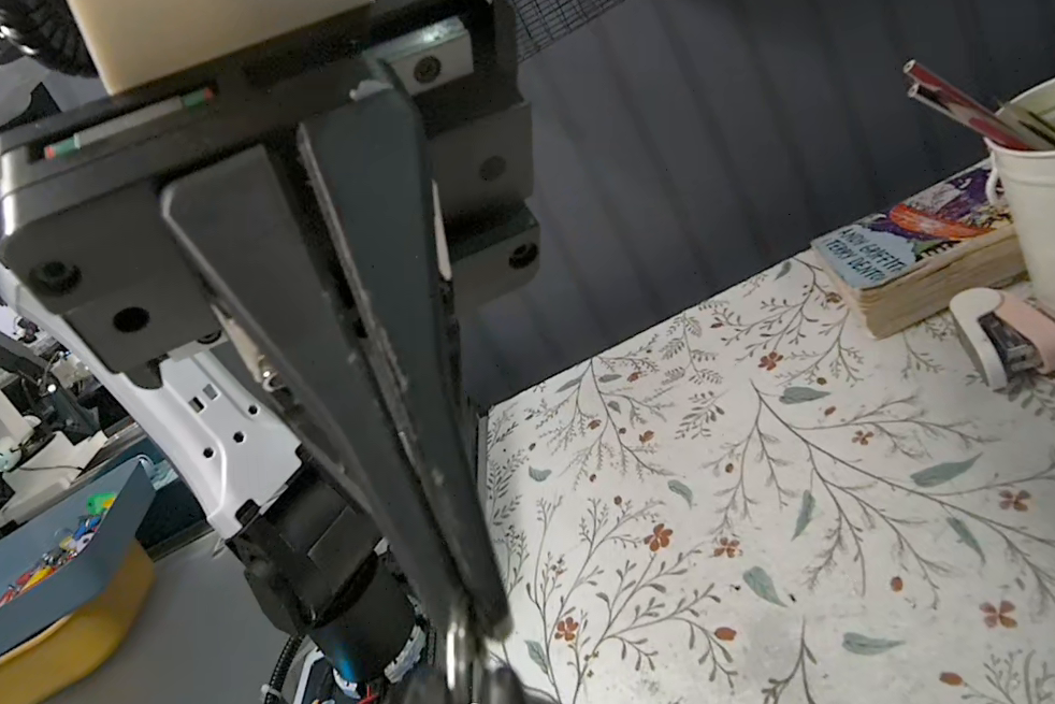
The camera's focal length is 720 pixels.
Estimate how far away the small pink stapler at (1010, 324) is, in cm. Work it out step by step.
Physical size ≈ 5.0 cm
Opposite edges: (995, 289), (1030, 370)
Size in pixels = sqrt((1030 - 995)^2 + (370 - 289)^2) = 88 px
Depth = focal length * physical size / size in pixels = 720 * 5.0 / 88 = 40.9 cm
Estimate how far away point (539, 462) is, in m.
0.585
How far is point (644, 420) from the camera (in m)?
0.558
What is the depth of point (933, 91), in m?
0.386
